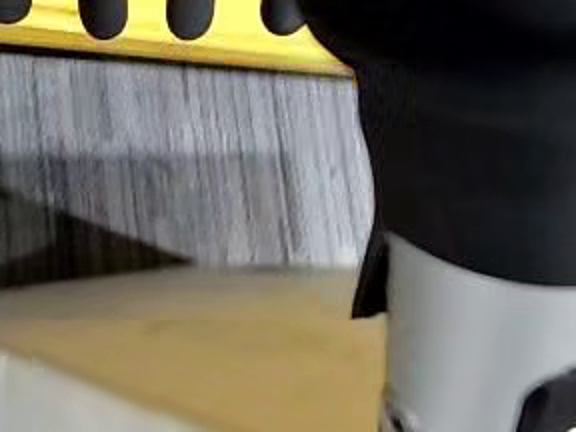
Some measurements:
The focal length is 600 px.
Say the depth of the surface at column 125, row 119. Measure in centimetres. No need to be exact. Roughly 67 cm.
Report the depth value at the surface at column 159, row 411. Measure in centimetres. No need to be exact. Approximately 18 cm.
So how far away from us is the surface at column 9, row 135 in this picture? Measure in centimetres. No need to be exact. Roughly 58 cm.
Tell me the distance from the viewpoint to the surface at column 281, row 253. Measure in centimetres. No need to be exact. 82 cm, roughly.
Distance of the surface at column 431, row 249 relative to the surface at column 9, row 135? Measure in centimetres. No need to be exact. Straight line: 60 cm.
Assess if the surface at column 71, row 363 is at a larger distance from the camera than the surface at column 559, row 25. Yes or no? Yes.
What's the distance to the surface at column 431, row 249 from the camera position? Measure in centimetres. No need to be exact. Somewhere near 7 cm.
